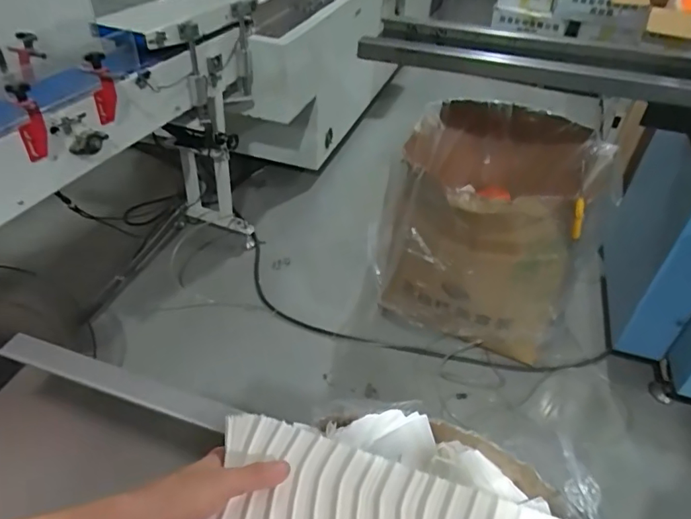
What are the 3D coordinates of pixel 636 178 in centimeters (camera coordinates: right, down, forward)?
(108.7, -30.3, 186.3)

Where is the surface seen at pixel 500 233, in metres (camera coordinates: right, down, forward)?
(0.443, -0.074, 1.421)

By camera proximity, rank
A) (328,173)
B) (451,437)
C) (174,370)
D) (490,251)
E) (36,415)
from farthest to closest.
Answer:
1. (328,173)
2. (174,370)
3. (490,251)
4. (451,437)
5. (36,415)

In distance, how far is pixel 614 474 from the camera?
1515mm

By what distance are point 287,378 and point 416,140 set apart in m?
0.916

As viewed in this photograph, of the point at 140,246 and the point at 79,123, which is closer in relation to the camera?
the point at 79,123

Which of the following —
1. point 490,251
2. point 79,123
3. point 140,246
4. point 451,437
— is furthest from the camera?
point 140,246

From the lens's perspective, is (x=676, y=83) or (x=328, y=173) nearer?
(x=676, y=83)

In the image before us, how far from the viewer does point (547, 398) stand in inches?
65.47

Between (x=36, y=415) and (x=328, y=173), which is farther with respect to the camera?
(x=328, y=173)

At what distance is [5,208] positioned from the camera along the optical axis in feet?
3.623

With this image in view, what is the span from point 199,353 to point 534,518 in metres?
1.544

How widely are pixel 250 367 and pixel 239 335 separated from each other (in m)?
0.133

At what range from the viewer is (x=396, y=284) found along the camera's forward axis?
5.272 feet

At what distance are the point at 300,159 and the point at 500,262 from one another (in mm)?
1491

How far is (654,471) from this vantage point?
1525mm

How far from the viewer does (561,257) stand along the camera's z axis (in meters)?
1.488

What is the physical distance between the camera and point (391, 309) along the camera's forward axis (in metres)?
1.682

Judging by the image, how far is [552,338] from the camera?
167.7 cm

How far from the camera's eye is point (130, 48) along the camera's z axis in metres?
1.457

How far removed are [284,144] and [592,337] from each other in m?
1.673

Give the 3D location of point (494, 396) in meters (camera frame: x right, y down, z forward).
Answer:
(0.497, 0.456, 1.664)

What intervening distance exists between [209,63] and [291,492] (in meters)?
1.624
